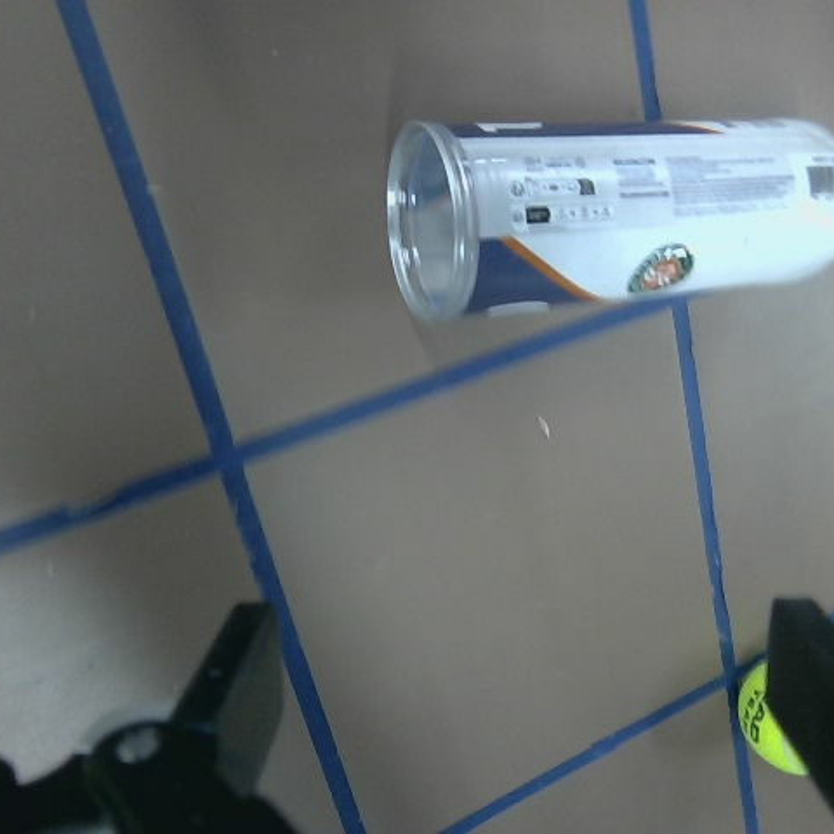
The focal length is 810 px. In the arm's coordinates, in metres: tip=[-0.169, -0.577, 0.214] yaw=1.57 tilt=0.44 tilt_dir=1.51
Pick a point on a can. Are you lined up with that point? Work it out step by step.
Can: pixel (513, 216)
Where the gripper would land: (290, 402)
Offset right in the picture ~ 0.073 m
Offset up in the picture ~ 0.077 m
Picture right, in the arm's axes = (cos(yaw), sin(yaw)) = (cos(1.57), sin(1.57)) = (0.001, 1.000)
Picture up, in the arm's axes = (-sin(yaw), cos(yaw)) = (-1.000, 0.001)
Move = offset right * picture right + offset up * picture up = 0.073 * (0.001, 1.000) + 0.077 * (-1.000, 0.001) = (-0.077, 0.073) m
Goal = tip + move = (-0.169, -0.577) + (-0.077, 0.073) = (-0.246, -0.504) m
Distance to move = sqrt((-0.077)**2 + 0.073**2) = 0.106 m
Lined up (within 0.02 m)? 0.106 >= 0.02, so no
